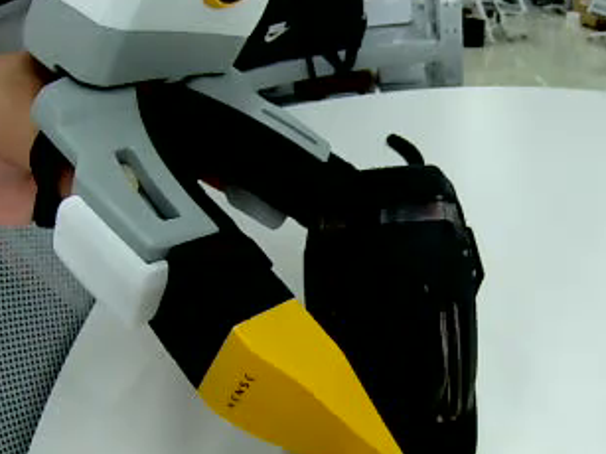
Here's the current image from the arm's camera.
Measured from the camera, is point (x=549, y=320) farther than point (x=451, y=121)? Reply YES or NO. NO
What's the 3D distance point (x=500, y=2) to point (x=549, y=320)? 197.5 inches
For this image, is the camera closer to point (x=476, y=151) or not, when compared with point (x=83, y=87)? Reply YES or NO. NO
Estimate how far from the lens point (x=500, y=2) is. 154.4 inches
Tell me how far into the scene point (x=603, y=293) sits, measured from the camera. 6.4 inches
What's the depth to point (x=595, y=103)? 13.7 inches
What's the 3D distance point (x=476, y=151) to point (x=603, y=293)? 6.5 inches
